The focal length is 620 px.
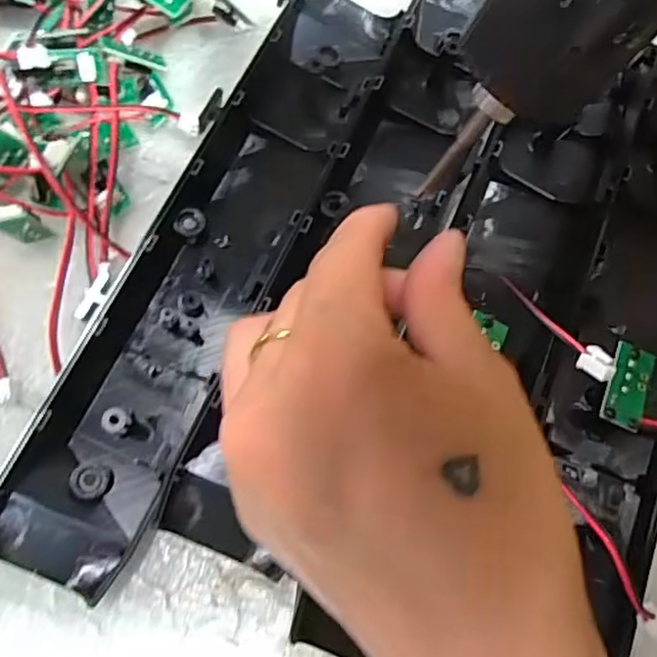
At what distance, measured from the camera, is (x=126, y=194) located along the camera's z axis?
0.895 ft

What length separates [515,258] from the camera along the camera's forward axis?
0.824ft

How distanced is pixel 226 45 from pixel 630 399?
24.2 centimetres

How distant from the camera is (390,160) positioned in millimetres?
271

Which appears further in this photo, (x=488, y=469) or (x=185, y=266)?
(x=185, y=266)

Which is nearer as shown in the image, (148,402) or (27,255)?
(148,402)

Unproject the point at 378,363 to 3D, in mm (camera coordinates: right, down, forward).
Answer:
(10, 7, 126)

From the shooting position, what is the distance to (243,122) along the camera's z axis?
0.894ft

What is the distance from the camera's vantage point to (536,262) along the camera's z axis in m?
0.249

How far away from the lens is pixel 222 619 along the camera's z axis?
21.8 cm

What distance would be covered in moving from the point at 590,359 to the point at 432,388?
0.264ft

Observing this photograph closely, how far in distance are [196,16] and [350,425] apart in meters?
0.259

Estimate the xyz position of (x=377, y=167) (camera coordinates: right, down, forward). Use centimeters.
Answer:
(2.2, -7.1, 26.9)

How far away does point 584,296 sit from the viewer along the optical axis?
0.806ft

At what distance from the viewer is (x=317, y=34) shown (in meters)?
0.287

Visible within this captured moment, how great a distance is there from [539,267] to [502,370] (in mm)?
113

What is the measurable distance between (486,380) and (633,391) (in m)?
0.101

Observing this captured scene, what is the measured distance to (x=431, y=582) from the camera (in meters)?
0.123

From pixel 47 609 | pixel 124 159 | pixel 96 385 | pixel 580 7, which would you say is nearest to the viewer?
pixel 580 7

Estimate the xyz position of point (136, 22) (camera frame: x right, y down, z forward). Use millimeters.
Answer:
(-92, -147, 295)

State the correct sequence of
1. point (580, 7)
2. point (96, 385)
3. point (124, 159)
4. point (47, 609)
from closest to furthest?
point (580, 7)
point (47, 609)
point (96, 385)
point (124, 159)

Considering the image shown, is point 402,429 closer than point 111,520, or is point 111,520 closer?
point 402,429
